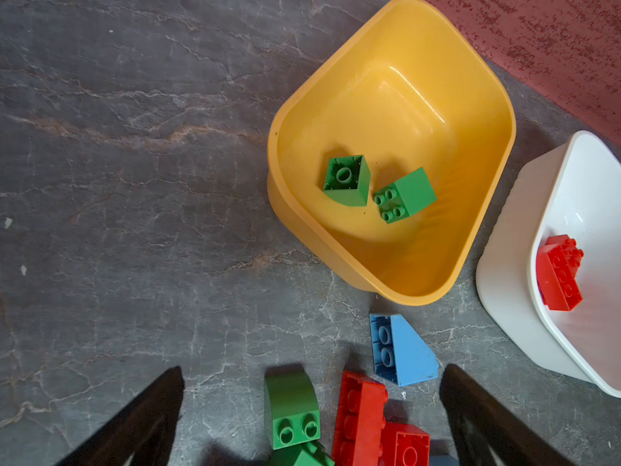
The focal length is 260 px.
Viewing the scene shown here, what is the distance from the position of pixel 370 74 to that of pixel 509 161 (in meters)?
0.22

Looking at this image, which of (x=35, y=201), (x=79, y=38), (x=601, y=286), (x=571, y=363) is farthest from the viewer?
(x=601, y=286)

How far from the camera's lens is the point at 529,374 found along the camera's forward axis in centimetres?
28.2

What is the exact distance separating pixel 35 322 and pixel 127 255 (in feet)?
0.19

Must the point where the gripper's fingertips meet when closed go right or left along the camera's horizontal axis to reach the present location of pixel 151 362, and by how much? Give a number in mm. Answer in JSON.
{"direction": "left", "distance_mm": 104}

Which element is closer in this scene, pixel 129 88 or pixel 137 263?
pixel 137 263

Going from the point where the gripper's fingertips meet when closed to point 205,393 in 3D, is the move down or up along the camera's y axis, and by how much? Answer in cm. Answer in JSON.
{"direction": "down", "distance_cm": 5.2}

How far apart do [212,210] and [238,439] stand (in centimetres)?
15.2

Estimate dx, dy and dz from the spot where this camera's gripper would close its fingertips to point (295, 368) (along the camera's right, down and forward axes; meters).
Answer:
(-0.011, 0.047, 0.108)

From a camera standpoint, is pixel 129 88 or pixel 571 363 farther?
pixel 571 363

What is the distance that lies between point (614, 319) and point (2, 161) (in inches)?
21.69

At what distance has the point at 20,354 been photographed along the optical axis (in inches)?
5.98

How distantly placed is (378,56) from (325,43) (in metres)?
0.06

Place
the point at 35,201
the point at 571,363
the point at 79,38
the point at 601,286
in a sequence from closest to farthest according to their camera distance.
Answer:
the point at 35,201
the point at 79,38
the point at 571,363
the point at 601,286

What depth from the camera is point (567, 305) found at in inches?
11.09

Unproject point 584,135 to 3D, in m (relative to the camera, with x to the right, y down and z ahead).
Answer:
(0.310, -0.103, 0.292)

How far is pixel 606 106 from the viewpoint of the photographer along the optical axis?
435 millimetres

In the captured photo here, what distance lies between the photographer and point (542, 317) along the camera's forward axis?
212 millimetres

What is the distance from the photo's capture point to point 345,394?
0.21 m

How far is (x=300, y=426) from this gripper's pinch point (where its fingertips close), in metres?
0.10

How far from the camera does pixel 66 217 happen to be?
0.563ft

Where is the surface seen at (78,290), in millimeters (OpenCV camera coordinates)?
(-146, 34, 167)

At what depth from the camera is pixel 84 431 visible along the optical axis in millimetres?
155

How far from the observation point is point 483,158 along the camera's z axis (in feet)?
0.83

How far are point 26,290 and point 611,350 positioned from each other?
19.43 inches

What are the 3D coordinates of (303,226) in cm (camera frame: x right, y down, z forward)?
(-0.4, -0.4, 17.0)

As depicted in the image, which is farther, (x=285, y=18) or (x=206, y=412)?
(x=285, y=18)
